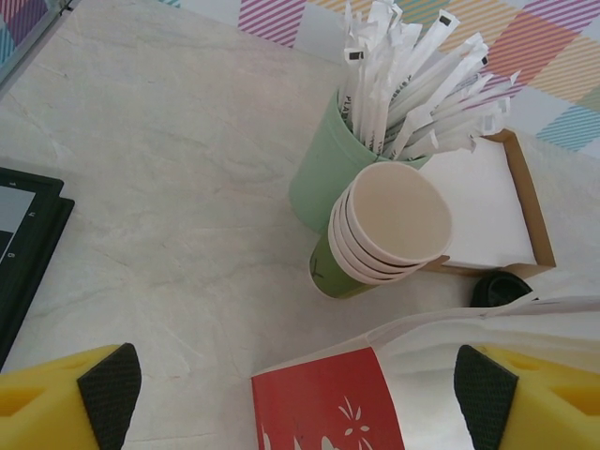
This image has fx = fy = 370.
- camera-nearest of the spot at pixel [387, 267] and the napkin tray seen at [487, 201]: The spot at pixel [387, 267].
